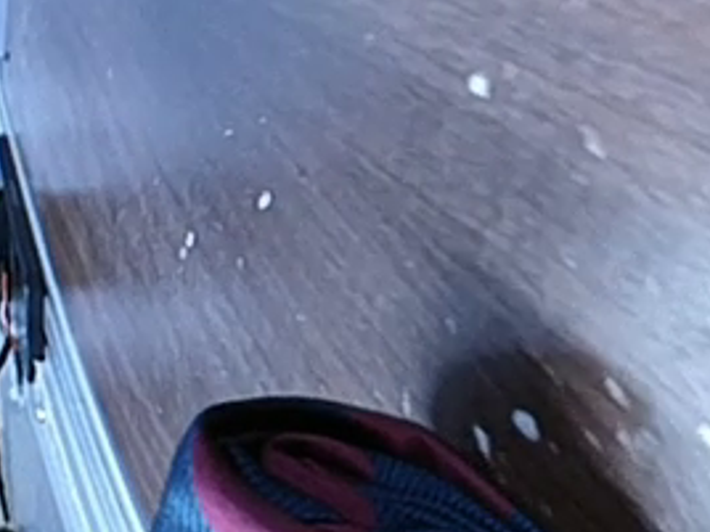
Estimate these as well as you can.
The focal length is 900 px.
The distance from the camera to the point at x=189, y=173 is 21.4 cm.
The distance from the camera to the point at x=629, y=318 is 8.9 cm.
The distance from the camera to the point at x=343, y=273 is 14.5 cm.
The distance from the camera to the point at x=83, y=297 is 35.2 cm.
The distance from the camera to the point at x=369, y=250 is 13.6 cm.
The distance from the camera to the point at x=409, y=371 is 12.9 cm.
